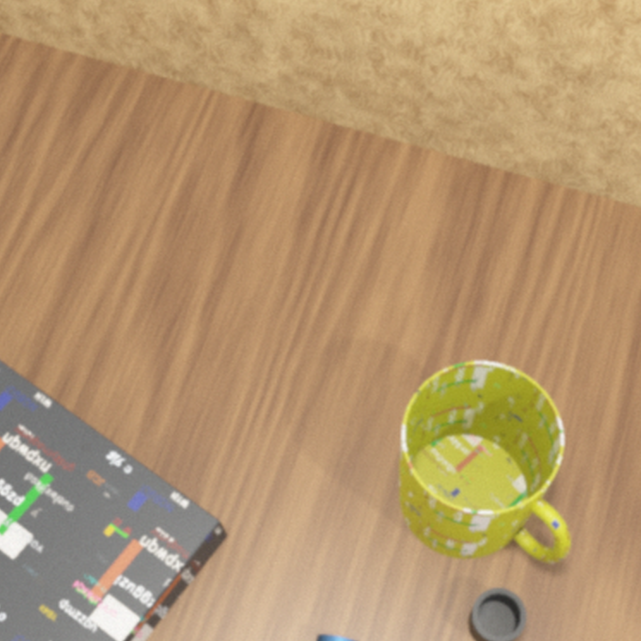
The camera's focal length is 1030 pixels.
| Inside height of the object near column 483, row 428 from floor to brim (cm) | 12.7 |
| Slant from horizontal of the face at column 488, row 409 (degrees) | 89 |
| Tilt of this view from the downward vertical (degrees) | 26 |
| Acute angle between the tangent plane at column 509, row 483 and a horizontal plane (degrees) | 0 |
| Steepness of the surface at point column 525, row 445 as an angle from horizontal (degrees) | 88 |
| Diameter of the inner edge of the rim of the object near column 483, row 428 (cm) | 9.6 |
